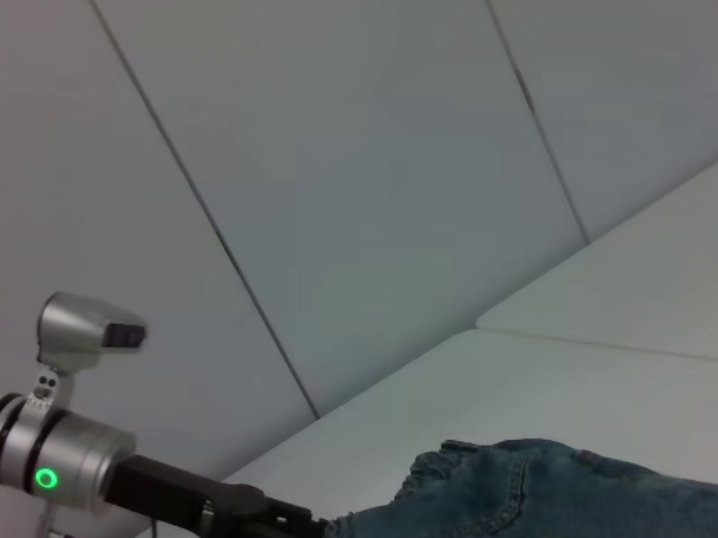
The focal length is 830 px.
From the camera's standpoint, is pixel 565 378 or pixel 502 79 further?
pixel 502 79

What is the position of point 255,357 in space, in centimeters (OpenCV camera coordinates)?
(-10.4, 8.9, 84.1)

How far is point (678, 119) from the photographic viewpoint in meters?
0.996

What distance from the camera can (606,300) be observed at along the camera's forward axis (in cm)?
79.3

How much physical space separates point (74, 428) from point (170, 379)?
303 mm

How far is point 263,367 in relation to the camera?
84.5 cm

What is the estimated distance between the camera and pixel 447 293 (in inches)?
35.98

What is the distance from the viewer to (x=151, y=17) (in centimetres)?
78.2

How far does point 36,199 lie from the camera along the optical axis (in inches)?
29.77

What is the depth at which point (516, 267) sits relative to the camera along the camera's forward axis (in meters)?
0.942

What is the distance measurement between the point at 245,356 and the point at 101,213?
0.194 metres

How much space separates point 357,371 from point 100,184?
0.319 m

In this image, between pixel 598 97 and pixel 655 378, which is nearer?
pixel 655 378

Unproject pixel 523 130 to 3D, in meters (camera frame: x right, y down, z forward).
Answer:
(0.182, -0.153, 0.927)

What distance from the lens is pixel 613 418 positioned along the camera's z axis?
1.905 feet

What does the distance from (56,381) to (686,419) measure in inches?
15.54

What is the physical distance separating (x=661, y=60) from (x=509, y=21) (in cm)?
20.4

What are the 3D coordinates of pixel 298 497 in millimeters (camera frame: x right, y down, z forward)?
(-52, 194, 710)

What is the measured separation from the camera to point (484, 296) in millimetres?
931

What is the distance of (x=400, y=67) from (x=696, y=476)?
0.534m
